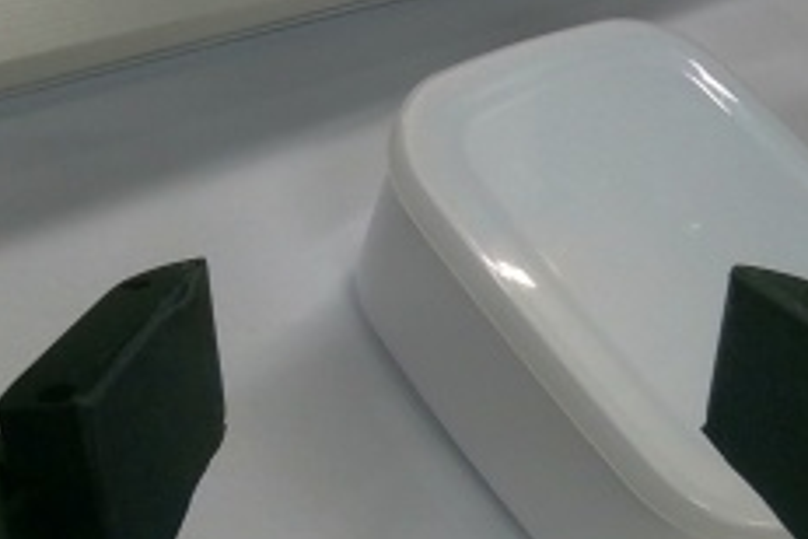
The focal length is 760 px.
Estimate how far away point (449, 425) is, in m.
0.195
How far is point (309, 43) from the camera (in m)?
0.262
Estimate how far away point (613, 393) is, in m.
0.143
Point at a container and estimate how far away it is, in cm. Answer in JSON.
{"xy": [599, 173], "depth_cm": 17.5}
